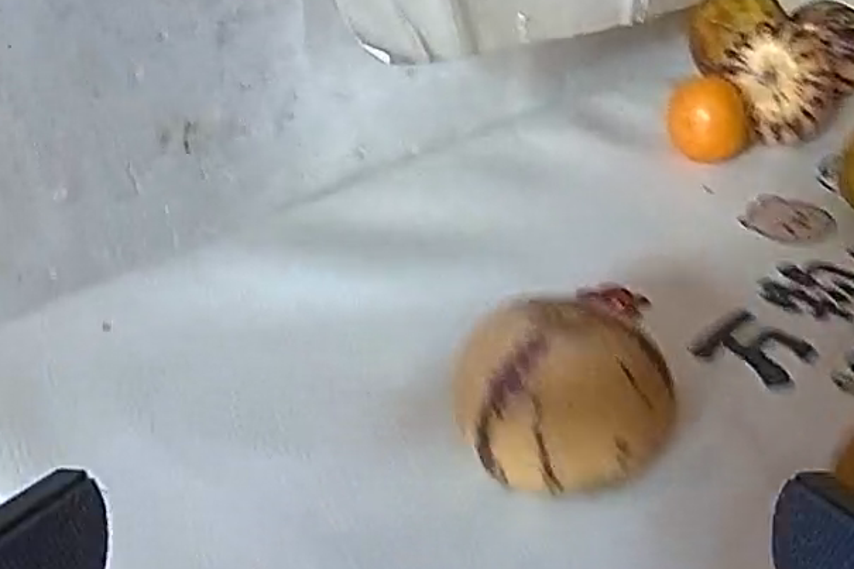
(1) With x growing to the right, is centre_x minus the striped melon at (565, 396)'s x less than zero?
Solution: Yes.
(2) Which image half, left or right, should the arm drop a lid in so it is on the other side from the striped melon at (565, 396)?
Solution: Left.
